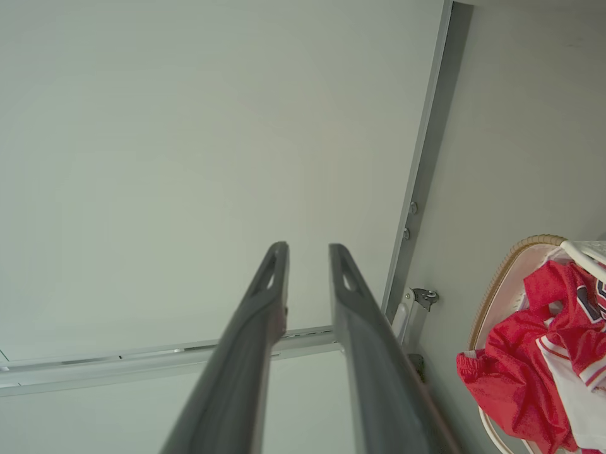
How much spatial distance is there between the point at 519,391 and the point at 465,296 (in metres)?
0.359

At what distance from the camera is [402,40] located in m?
0.621

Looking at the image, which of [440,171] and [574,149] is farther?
[440,171]

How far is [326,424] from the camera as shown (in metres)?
0.742

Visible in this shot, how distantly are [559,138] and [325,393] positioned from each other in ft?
2.444

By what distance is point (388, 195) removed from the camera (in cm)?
81.0

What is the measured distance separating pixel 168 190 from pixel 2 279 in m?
0.497

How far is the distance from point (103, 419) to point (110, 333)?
0.247 meters

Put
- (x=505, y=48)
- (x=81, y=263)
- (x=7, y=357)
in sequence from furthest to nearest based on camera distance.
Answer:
(x=7, y=357) > (x=81, y=263) > (x=505, y=48)

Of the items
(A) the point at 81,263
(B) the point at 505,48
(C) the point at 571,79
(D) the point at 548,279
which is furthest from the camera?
(A) the point at 81,263

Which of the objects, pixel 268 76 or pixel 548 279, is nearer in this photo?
pixel 548 279

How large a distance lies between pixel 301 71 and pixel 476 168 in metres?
0.421

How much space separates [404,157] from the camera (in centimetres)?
76.0

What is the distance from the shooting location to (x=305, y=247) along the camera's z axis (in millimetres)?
859

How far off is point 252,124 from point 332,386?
2.269 feet

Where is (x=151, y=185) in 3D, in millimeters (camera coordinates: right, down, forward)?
(-343, -94, 695)

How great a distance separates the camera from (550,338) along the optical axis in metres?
0.339

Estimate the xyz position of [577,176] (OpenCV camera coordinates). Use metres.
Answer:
(0.407, -0.075, 0.454)

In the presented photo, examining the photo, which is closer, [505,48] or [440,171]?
[505,48]

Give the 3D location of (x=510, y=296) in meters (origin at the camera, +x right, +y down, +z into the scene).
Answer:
(0.303, 0.101, 0.452)

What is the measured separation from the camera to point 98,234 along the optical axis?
72.8 cm

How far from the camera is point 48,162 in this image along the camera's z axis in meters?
0.624

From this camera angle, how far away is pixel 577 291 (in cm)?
36.1
